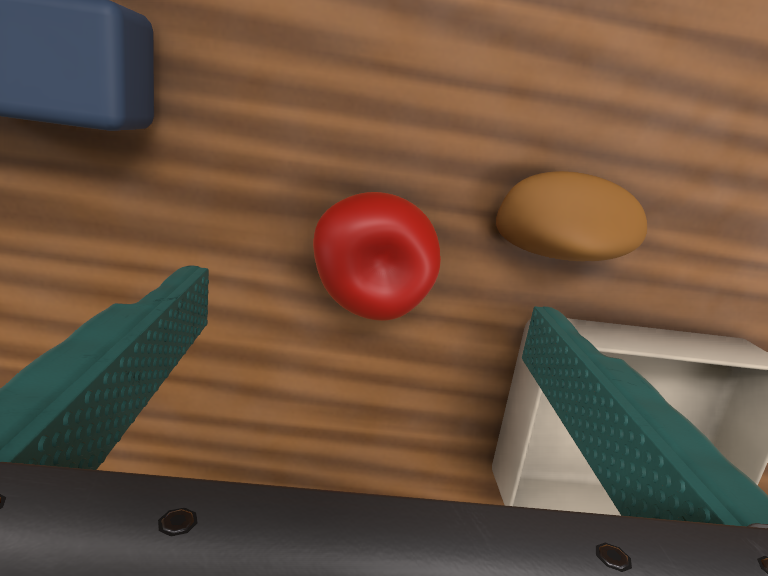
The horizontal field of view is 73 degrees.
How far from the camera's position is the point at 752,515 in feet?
0.33

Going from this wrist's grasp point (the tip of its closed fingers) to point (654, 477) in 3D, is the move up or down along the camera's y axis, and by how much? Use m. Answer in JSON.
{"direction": "down", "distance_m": 0.033}

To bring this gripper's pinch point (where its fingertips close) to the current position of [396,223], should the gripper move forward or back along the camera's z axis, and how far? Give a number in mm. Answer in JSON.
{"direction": "forward", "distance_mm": 66}

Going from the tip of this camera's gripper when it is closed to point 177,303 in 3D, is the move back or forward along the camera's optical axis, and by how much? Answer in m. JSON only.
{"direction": "back", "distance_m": 0.041}

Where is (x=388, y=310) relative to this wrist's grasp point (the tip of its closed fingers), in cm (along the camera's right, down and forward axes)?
(0.8, 0.2, 8.1)

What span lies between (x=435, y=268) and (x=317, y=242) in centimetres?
6.6

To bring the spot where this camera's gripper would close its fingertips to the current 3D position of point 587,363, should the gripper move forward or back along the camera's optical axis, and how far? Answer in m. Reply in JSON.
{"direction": "back", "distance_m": 0.048}

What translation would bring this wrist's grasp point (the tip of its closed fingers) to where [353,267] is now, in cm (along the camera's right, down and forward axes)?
(-1.1, -2.2, 6.9)

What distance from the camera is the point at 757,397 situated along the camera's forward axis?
34.1 centimetres

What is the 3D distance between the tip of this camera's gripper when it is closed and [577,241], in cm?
13.5

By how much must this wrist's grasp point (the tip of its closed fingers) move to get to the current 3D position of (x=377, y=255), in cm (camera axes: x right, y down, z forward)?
(0.2, -2.9, 7.6)

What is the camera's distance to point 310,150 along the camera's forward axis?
0.31m

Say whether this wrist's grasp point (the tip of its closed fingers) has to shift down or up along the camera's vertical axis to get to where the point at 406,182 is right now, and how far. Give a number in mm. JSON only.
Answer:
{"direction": "up", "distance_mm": 75}

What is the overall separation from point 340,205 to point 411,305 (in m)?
0.07

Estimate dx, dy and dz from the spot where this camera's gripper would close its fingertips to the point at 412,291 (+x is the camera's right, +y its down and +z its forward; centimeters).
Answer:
(2.1, -0.9, 7.6)

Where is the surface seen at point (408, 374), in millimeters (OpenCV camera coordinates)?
(17, 60, 358)

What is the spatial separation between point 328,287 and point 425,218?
2.64 inches

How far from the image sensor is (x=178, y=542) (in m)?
0.06

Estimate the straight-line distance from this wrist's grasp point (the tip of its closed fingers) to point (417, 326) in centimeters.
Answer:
14.2

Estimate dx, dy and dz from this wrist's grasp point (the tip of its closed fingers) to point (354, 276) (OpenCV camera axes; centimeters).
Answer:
(-1.1, -1.7, 7.1)
